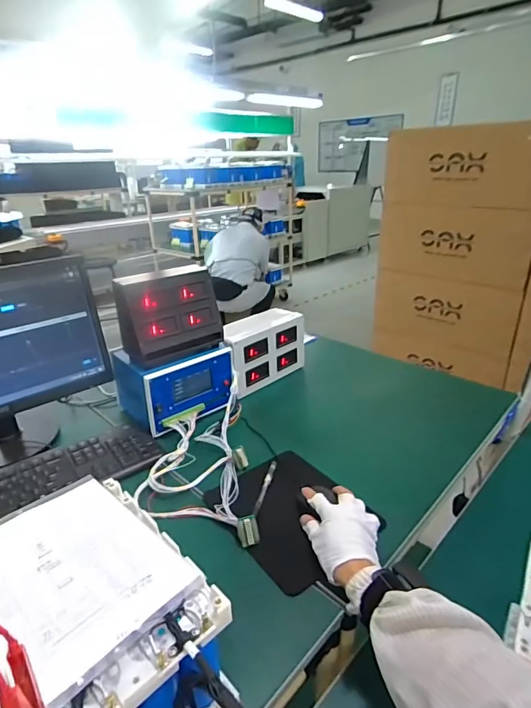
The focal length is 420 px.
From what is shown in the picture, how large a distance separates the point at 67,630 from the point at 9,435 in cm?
61.3

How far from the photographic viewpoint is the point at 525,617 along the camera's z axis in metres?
0.433

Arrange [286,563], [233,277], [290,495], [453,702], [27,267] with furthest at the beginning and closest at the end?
1. [233,277]
2. [27,267]
3. [290,495]
4. [286,563]
5. [453,702]

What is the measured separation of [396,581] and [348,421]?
0.883m

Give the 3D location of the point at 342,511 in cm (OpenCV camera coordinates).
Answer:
(10.9, 22.2, 60.0)

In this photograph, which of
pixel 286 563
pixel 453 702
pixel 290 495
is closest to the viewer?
pixel 453 702

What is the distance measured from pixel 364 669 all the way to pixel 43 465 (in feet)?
1.953

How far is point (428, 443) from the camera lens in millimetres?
1203

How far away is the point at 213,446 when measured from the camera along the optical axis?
2.683 ft

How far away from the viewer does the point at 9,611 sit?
1.207 ft

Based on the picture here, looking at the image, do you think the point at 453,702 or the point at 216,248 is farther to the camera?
the point at 216,248

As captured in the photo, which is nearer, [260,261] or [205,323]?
[205,323]

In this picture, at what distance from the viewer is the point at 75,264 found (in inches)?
32.91

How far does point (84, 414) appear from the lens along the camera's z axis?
95.0 cm

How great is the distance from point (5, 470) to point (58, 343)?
0.254 m

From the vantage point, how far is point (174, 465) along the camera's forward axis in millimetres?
765

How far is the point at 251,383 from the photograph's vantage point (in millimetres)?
1005

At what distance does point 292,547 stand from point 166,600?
0.861 ft

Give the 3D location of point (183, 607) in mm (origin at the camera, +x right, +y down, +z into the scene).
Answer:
(-72, 225, 377)

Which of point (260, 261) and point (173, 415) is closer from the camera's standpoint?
point (173, 415)

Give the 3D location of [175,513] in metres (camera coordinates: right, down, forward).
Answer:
(-0.142, 0.252, 0.671)

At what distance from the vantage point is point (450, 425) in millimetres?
1130

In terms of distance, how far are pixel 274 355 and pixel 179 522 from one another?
0.486 m
